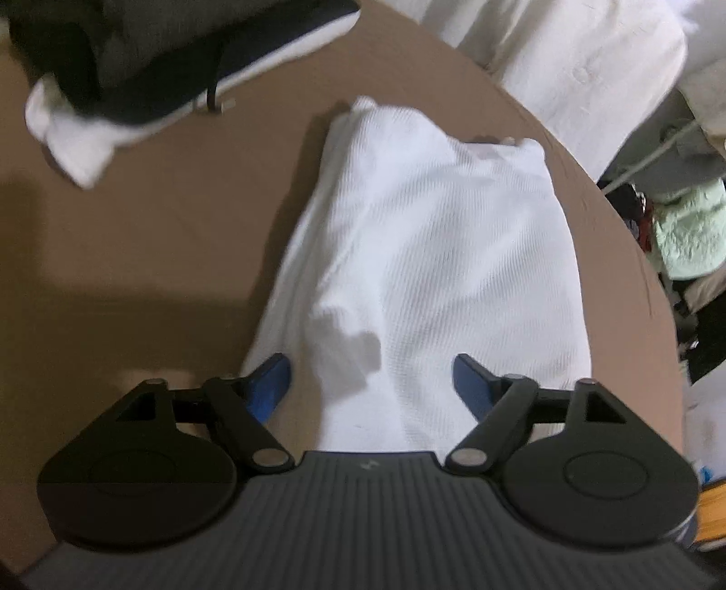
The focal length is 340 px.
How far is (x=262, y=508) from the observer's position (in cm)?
4.7

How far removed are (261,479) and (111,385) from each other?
0.126 metres

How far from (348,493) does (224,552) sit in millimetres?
24

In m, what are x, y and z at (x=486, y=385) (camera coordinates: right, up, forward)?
(0.041, -0.030, 0.112)

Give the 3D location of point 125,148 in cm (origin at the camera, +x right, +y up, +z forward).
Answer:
(-15.6, 9.8, 15.8)

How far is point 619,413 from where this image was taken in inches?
2.74

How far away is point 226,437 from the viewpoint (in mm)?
72

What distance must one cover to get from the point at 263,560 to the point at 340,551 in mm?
12

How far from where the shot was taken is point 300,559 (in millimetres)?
39

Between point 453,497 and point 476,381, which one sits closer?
point 453,497

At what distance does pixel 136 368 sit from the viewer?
0.135m

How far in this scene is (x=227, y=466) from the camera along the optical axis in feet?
0.186

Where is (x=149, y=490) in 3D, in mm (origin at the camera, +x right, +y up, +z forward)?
(-41, -35, 46)

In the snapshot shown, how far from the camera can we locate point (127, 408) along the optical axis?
7.2 cm

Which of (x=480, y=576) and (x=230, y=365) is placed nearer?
(x=480, y=576)

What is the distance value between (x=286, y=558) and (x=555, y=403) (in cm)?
8.5

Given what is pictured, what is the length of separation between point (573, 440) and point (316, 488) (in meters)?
0.055

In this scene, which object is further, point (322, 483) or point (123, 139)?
point (123, 139)

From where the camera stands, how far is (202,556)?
0.036m

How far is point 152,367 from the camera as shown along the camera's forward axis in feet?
0.458

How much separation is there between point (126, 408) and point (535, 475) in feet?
0.329
